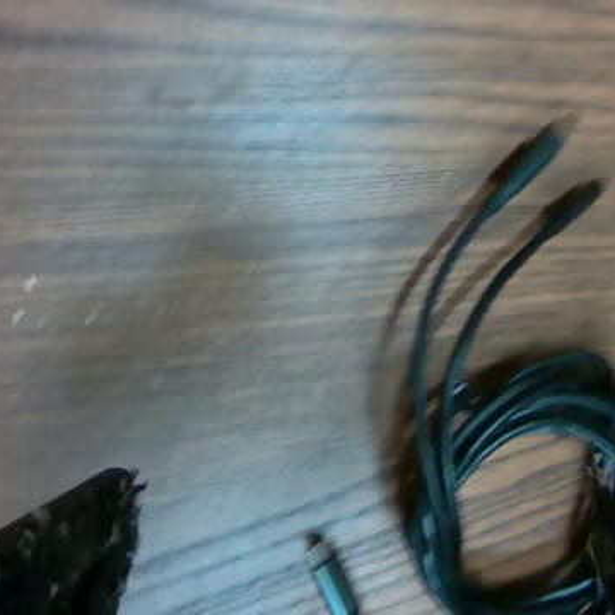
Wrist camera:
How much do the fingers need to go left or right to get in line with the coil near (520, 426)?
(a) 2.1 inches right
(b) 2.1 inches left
(a)
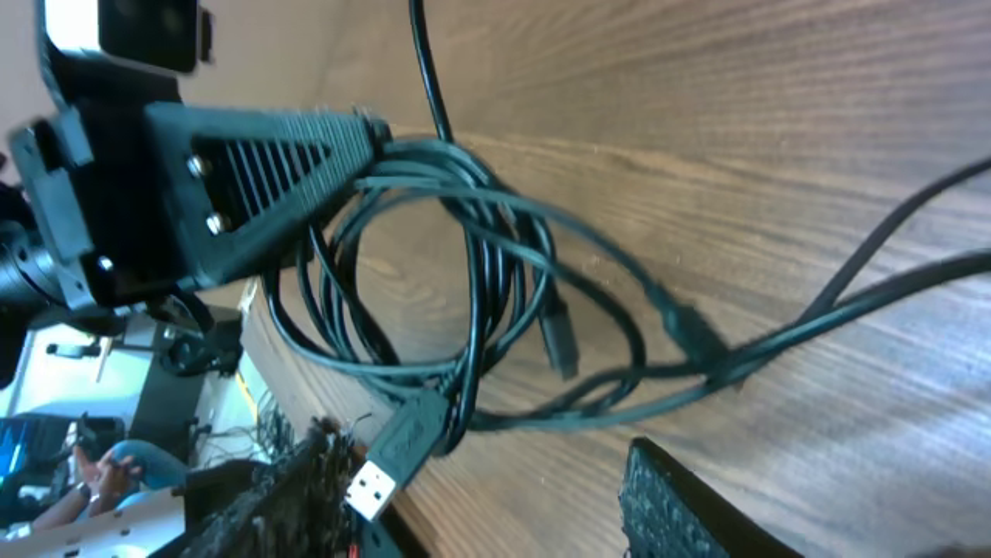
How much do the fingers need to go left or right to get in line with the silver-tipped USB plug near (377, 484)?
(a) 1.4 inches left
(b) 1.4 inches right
(a)
